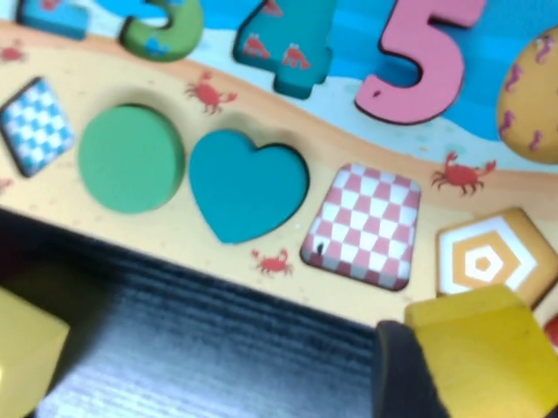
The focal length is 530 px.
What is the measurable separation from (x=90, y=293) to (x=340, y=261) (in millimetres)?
87

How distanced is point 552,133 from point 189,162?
0.102 m

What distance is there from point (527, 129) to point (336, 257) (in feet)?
0.210

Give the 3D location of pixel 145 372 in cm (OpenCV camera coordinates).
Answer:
(-4.4, 5.5, 18.5)

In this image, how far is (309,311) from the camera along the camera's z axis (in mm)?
167

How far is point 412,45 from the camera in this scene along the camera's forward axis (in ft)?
0.467

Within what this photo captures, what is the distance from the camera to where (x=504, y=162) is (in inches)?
5.73

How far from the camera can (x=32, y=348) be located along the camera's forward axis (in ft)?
0.576

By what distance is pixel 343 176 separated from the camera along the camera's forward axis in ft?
0.508

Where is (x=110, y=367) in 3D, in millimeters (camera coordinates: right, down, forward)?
(-57, 54, 187)

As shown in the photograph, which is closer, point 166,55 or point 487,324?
point 487,324

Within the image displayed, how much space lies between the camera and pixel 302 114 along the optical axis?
0.504 feet

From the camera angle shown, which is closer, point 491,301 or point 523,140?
point 491,301

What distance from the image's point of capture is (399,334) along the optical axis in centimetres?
10.3

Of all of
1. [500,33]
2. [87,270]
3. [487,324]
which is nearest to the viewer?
[487,324]

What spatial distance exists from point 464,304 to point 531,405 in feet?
0.075

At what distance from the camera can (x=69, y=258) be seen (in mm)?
182

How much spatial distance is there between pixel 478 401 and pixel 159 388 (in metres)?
0.116

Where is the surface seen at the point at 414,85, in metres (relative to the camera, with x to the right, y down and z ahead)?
(0.039, -0.035, 0.144)

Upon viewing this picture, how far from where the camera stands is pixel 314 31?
151 mm

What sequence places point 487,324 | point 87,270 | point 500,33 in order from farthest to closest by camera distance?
point 87,270
point 500,33
point 487,324

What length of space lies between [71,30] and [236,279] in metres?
0.092
